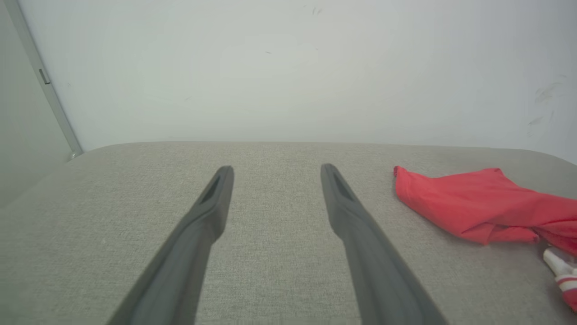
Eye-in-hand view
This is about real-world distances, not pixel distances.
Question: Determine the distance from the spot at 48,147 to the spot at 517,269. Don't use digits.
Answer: Ninety-three centimetres

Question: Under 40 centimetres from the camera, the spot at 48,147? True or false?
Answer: False

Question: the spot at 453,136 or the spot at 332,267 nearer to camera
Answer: The spot at 332,267

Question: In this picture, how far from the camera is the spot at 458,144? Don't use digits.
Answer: Sixty-nine centimetres

